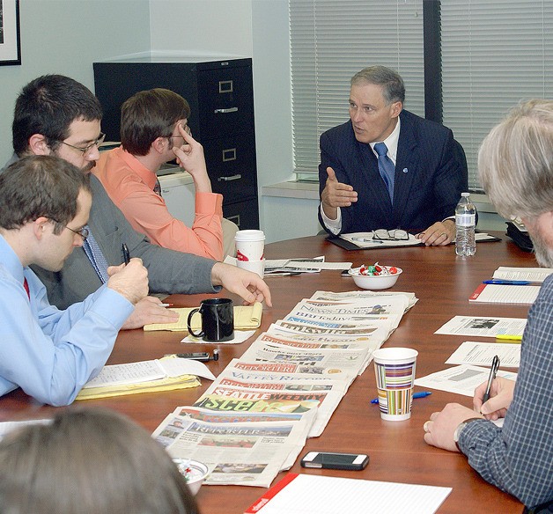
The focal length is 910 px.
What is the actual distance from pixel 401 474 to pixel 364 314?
0.99m

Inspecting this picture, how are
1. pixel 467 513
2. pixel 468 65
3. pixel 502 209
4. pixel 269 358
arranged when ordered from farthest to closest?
pixel 468 65 → pixel 269 358 → pixel 502 209 → pixel 467 513

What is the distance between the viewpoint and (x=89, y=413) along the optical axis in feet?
2.30

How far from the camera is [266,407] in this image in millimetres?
1792

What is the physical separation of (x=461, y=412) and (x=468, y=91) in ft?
11.7

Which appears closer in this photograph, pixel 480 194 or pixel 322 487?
pixel 322 487

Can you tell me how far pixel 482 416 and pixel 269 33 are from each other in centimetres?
396

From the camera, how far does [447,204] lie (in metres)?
3.86

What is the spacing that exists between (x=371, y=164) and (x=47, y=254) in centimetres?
220

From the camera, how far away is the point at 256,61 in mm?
5227

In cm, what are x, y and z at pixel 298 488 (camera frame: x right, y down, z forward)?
(4, 37, 145)

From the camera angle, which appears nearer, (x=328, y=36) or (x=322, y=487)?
(x=322, y=487)

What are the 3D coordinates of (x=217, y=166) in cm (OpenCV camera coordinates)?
(-32, -49, 493)

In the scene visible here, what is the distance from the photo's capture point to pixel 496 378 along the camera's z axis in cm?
179

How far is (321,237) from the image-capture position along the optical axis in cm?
371

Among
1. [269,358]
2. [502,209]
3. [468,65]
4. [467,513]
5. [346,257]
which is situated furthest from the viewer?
[468,65]

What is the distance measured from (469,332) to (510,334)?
0.10 m

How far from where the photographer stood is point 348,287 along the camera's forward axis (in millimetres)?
2834

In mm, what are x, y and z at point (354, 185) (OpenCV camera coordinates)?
(340, -314, 3982)

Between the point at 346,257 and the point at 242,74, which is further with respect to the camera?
the point at 242,74

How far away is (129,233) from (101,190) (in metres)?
0.17

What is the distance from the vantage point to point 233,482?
58.3 inches

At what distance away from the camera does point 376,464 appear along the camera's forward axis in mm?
1549
